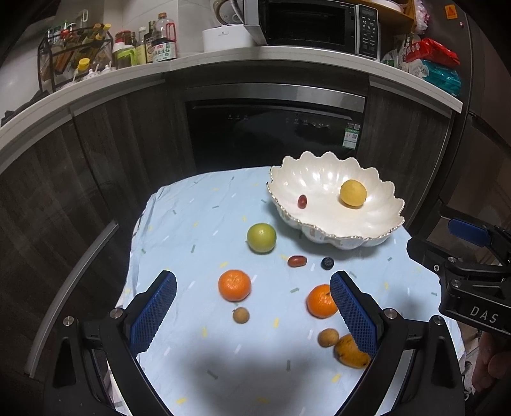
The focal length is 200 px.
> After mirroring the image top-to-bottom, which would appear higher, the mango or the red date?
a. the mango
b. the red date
a
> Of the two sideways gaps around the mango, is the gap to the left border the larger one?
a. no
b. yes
b
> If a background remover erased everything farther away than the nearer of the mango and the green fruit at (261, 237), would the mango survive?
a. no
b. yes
b
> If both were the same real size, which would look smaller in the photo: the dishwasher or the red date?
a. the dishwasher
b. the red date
a
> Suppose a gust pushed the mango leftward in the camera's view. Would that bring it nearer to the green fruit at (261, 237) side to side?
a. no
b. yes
b
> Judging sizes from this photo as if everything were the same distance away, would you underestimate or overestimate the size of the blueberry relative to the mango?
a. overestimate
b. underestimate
b
